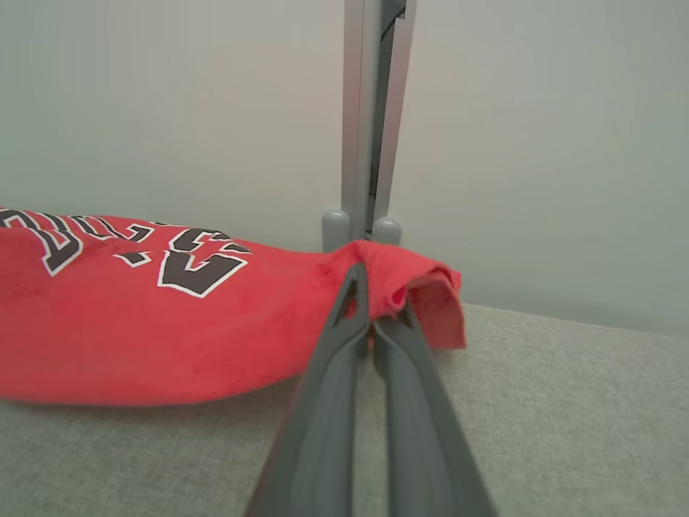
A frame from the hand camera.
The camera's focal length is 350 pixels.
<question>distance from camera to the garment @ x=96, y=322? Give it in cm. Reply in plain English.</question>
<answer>Estimated at 20.9 cm.</answer>
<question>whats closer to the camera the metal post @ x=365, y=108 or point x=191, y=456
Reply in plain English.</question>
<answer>I'd say point x=191, y=456.</answer>
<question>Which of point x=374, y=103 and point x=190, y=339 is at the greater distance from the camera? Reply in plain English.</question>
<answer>Farther: point x=374, y=103</answer>
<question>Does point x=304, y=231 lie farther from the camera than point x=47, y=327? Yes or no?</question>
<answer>Yes.</answer>
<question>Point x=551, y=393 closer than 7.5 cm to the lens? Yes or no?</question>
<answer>No.</answer>
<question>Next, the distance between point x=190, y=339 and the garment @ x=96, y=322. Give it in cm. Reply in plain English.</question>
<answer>Best guess: 5.9 cm.</answer>
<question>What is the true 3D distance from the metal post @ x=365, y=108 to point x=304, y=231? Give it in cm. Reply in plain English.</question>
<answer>Looks like 19.4 cm.</answer>
